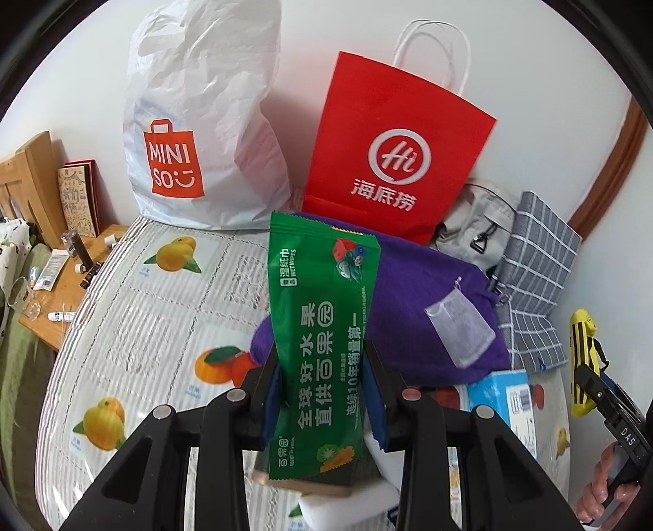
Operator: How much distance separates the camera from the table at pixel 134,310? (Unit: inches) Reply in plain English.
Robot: Measured from the camera, the table at pixel 134,310 is 9.6 inches away.
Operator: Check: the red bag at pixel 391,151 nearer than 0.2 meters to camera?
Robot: No.
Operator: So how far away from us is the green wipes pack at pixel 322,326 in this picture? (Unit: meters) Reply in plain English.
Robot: Seen from the camera, the green wipes pack at pixel 322,326 lies at a depth of 0.096 meters.
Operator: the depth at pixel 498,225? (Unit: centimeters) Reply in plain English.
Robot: Measured from the camera, pixel 498,225 is 35.7 centimeters away.
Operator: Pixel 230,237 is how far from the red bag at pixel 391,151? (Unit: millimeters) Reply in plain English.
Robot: Measured point to point, the red bag at pixel 391,151 and pixel 230,237 are 255 millimeters apart.
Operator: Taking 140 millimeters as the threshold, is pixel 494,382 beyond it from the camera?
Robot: Yes.
